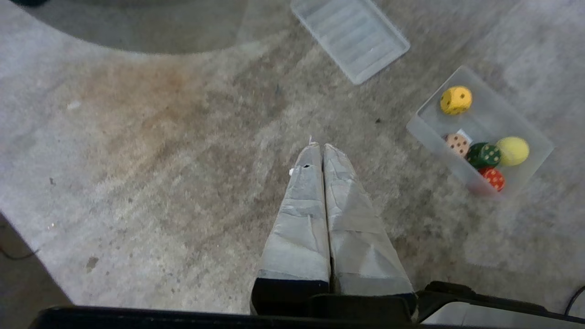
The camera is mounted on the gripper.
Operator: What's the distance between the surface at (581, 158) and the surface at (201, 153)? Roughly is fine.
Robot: The distance is about 91cm.
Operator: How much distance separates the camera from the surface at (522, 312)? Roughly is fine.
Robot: Around 39cm.
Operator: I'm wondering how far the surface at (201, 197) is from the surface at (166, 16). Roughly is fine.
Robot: approx 45cm
